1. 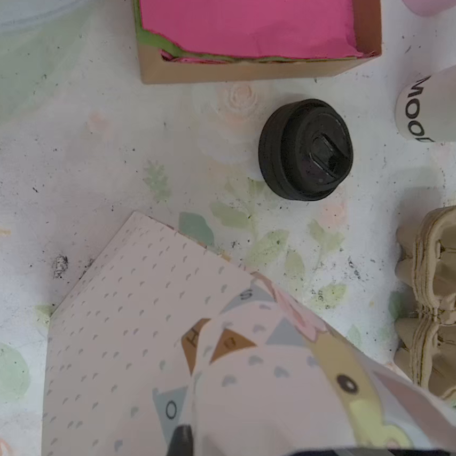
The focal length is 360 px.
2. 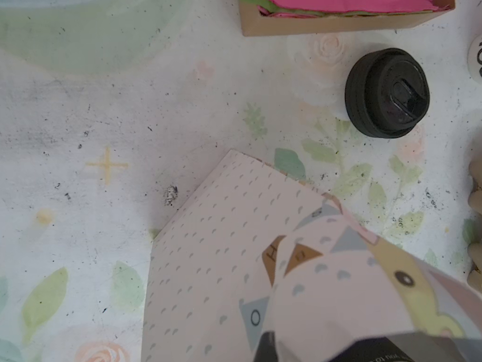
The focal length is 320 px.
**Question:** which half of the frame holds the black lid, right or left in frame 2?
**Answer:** right

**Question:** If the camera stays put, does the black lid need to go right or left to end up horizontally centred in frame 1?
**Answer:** left

